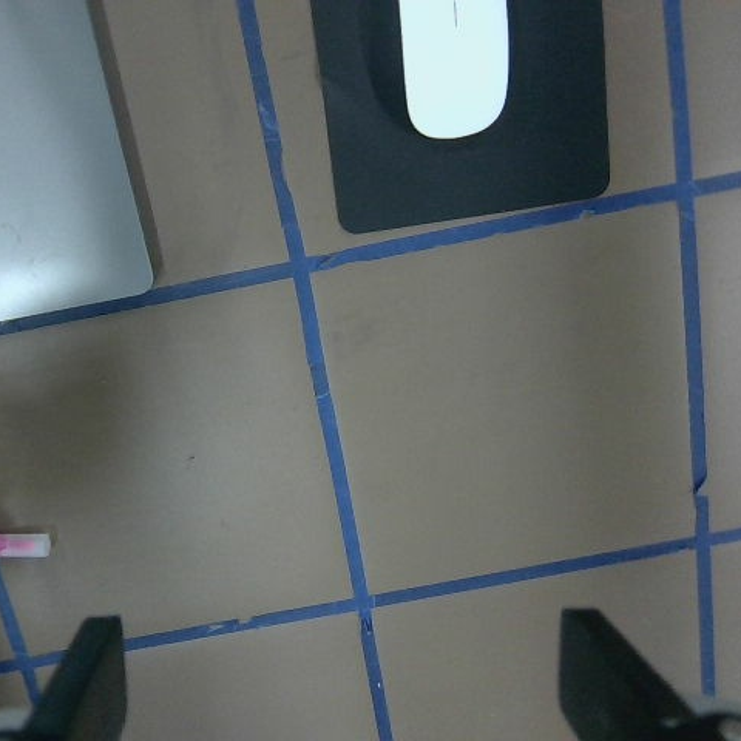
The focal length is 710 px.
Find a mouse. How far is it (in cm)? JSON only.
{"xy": [454, 39], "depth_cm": 39.2}
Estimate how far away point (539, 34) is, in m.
0.411
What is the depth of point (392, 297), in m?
0.449
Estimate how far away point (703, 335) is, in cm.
45.8
